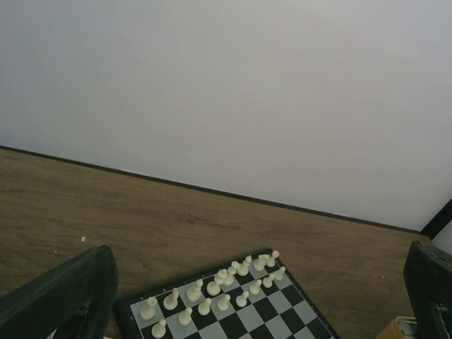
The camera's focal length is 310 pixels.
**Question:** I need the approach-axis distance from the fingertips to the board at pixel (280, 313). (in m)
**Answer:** 0.250 meters

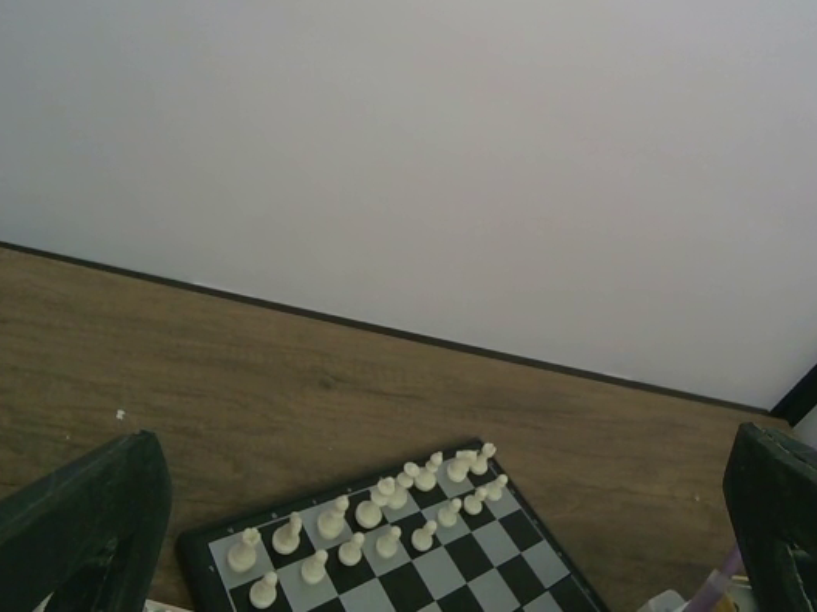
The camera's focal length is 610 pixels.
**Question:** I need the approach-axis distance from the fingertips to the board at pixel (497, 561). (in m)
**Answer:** 0.250 meters

